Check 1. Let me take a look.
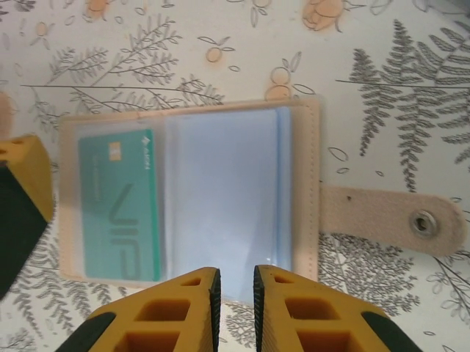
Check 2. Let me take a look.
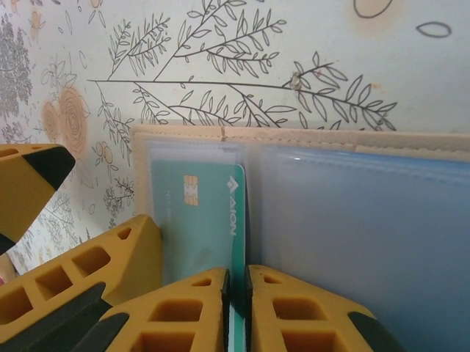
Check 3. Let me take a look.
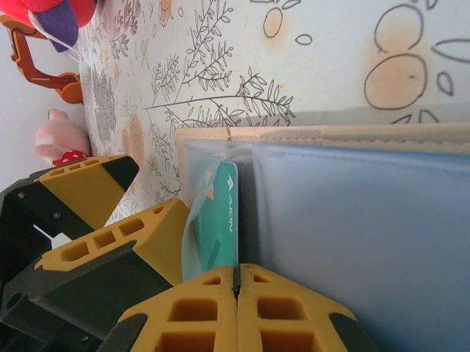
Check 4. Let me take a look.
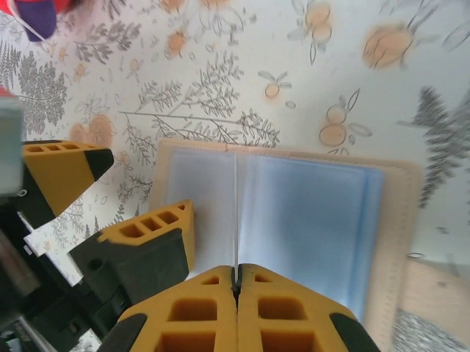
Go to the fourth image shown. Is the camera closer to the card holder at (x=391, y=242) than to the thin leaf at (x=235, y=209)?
Yes
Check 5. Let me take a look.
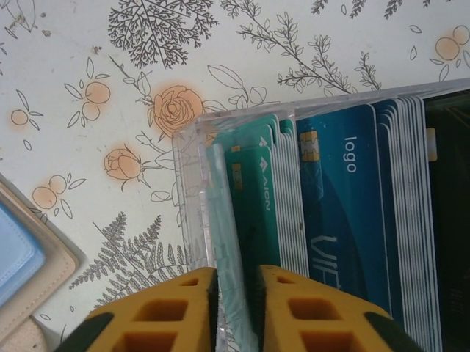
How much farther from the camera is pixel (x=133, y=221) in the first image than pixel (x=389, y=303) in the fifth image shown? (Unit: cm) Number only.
8.1
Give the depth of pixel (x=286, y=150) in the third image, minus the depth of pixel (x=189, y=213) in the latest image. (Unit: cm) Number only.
-6.8
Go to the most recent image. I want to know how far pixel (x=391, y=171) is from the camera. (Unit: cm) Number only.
8.4
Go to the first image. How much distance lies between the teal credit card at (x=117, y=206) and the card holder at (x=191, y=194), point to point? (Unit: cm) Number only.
5.0
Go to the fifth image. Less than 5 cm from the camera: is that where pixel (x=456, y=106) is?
No
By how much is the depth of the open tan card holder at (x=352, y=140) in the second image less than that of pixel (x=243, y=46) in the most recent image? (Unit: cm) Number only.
7.7
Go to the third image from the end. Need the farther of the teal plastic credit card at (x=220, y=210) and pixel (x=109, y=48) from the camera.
pixel (x=109, y=48)
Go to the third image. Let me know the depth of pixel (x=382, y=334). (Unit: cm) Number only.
6.7
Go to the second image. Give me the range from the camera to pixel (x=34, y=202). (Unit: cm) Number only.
17.3
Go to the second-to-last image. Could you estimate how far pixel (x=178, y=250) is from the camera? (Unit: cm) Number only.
14.9
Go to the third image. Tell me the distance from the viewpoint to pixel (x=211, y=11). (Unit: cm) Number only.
11.3
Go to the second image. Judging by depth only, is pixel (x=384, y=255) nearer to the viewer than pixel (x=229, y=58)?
Yes
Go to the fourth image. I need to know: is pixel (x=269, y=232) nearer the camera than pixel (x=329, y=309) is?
No
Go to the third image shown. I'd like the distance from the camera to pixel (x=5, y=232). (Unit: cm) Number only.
15.2
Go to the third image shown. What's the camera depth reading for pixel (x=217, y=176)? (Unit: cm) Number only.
10.9
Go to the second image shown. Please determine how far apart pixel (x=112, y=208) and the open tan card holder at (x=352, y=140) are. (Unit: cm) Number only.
14.2
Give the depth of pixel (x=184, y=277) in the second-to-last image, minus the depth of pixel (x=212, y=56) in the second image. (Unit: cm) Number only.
6.8
